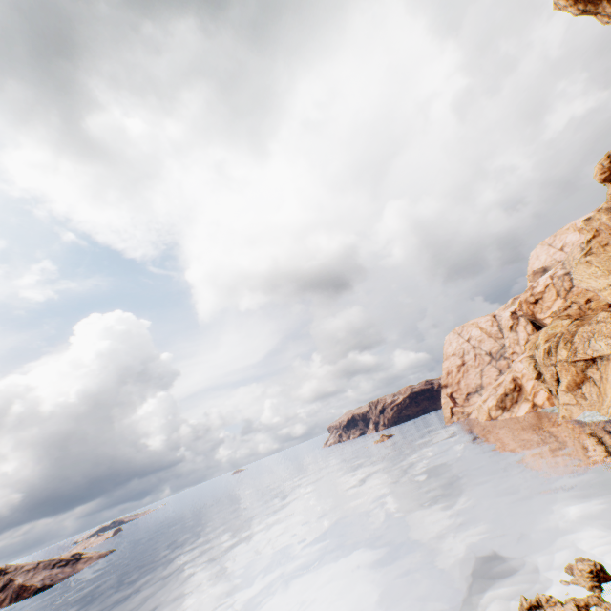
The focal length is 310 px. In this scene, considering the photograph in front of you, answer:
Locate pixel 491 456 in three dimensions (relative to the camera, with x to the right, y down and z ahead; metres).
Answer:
(28.89, 23.54, 47.53)

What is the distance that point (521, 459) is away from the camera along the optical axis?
41.4m

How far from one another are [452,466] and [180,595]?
144 feet

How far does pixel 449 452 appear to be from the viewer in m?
60.7

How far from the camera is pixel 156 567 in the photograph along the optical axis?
61.2 m

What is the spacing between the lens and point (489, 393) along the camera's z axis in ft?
259

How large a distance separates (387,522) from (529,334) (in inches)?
2493

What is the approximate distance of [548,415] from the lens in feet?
192

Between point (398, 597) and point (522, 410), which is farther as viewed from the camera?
point (522, 410)

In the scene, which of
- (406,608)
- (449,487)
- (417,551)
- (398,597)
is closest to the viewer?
(406,608)

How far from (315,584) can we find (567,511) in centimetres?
2373

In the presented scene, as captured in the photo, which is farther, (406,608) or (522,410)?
(522,410)

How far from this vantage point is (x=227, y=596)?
35.2 m

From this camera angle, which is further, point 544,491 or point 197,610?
point 197,610

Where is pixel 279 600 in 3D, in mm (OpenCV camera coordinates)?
(-2554, 28651, 29719)

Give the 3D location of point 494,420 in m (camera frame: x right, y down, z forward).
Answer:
(45.48, 27.75, 73.69)

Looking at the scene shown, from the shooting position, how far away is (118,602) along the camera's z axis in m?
48.2

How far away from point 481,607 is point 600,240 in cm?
5632

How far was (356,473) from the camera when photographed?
7600cm

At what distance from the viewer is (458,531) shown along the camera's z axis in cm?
2939

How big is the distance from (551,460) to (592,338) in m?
26.7

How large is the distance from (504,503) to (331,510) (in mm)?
30744

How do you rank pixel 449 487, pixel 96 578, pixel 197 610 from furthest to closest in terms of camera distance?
pixel 96 578 > pixel 449 487 > pixel 197 610
